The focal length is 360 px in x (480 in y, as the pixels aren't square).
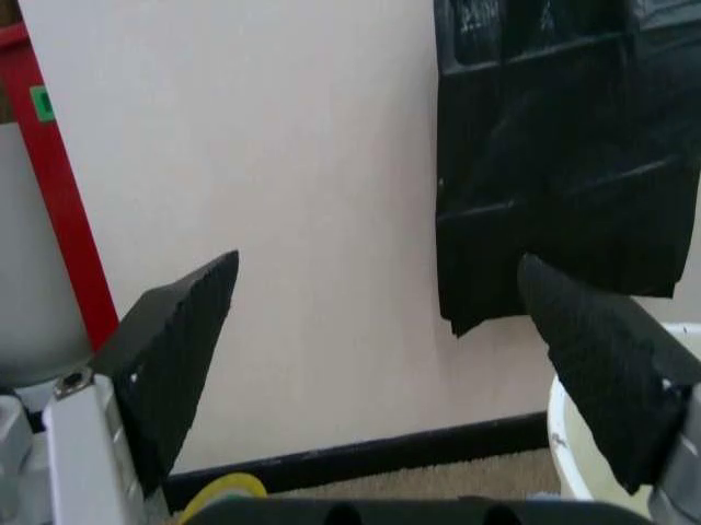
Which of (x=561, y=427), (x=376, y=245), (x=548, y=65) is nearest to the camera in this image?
(x=561, y=427)

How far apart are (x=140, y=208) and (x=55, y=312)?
0.44 metres

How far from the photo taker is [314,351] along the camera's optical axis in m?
0.53

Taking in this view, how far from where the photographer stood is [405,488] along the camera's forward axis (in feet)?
1.86

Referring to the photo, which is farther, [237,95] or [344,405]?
[344,405]

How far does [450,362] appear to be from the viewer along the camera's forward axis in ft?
1.79

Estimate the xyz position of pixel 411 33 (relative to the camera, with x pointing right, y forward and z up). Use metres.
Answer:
(0.070, 0.421, 0.209)

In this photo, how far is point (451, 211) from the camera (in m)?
0.41

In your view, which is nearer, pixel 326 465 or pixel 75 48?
pixel 75 48

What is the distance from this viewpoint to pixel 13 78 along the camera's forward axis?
0.55 m

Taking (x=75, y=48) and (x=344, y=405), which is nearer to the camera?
(x=75, y=48)

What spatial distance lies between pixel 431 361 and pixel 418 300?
0.269 ft

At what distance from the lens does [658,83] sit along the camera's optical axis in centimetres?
37.1

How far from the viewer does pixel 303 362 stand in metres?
0.54

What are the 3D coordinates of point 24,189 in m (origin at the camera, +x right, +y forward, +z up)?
(-0.613, 0.648, 0.108)

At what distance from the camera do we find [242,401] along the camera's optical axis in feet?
1.81

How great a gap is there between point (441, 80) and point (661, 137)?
24.7 centimetres

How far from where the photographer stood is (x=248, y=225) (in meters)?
0.48

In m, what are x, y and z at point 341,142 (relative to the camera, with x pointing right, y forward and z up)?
(-0.014, 0.452, 0.119)

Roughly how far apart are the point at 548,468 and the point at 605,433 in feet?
1.89

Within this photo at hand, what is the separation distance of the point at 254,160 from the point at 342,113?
0.12 meters

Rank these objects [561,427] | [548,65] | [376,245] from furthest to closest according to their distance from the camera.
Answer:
[376,245] → [548,65] → [561,427]

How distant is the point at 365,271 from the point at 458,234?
0.14 m
